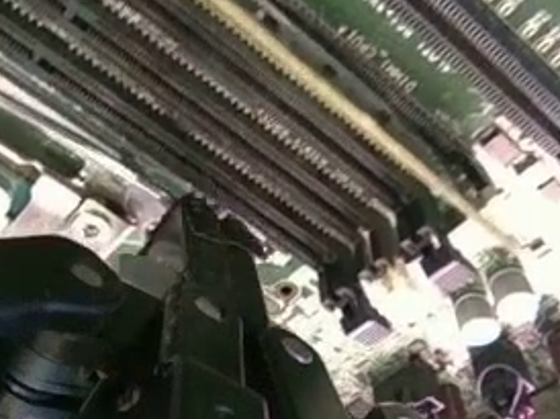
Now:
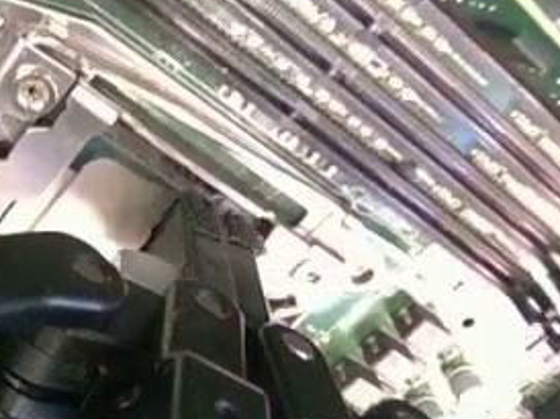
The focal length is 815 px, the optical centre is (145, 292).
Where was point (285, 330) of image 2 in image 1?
on the gripper
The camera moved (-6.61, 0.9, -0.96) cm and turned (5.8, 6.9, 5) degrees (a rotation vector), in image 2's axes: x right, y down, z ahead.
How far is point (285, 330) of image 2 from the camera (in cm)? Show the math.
Same point in image 1: it moves with the camera, so can't triangulate
Depth by eye ≈ 13.0 cm
